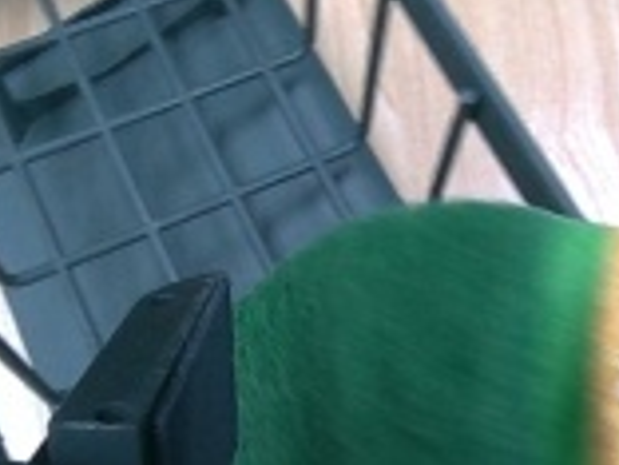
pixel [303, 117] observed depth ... 9.0 in
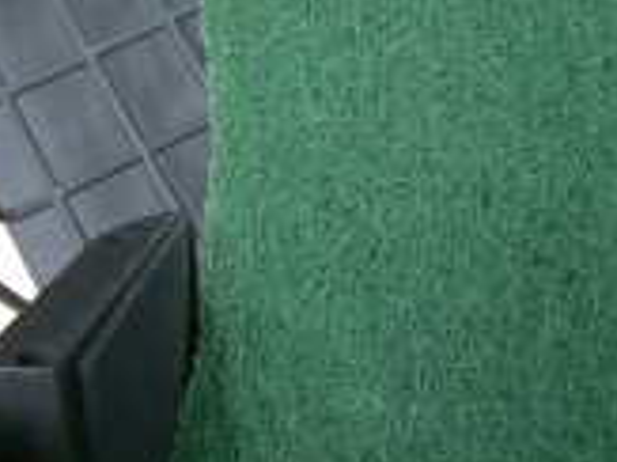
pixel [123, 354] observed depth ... 3.0 in
